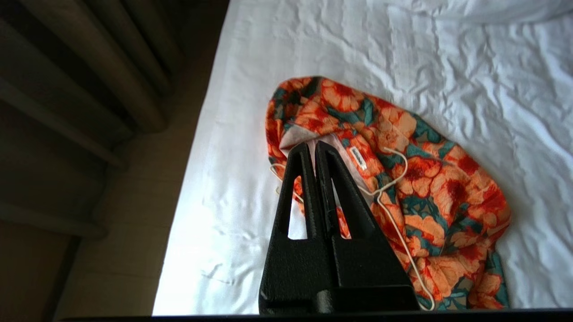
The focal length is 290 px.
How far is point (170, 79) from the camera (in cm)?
162.8
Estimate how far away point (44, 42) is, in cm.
103.1
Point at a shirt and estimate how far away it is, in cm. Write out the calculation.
Position in the image: (429, 188)
Edge pixels: (281, 83), (506, 285)
Size in pixels = √((506 − 281)² + (285 − 83)²) = 302 px
True size ≈ 59.9 cm
Distance = focal length × true size ÷ size in pixels = 290 × 59.9 ÷ 302 = 57.5 cm
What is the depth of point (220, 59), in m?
0.80
